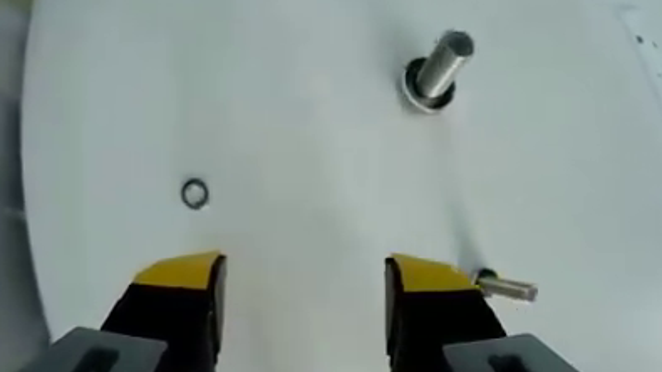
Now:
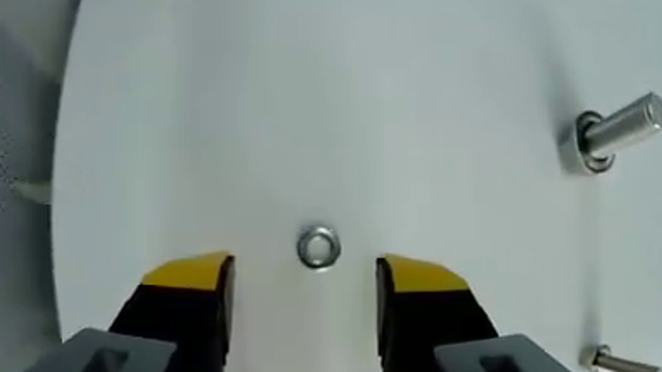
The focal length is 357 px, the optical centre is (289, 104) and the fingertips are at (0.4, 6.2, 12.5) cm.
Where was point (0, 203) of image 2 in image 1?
out of view
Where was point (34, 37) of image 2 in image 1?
out of view
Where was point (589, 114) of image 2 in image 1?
[421, 61]
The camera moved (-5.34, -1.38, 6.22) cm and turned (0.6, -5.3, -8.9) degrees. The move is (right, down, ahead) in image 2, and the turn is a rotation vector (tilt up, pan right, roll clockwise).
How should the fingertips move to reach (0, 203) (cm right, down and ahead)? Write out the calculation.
In image 1: out of view, so can't triangulate
Depth: about 14.5 cm
Right of the camera: about -16.1 cm
Down from the camera: about 5.5 cm
From the fingertips = (right, down, depth) - fingertips = (-16.1, 5.5, 14.5) - (0.4, 6.2, 12.5) = (-16.5, -0.7, 2.0) cm
If I closed now, would that point be between the fingertips? no
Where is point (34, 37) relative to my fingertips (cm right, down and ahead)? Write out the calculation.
In image 1: out of view, so can't triangulate
Depth: about 18.5 cm
Right of the camera: about -16.5 cm
Down from the camera: about -4.3 cm
From the fingertips = (right, down, depth) - fingertips = (-16.5, -4.3, 18.5) - (0.4, 6.2, 12.5) = (-16.9, -10.5, 6.0) cm
If I closed now, would that point be between the fingertips? no
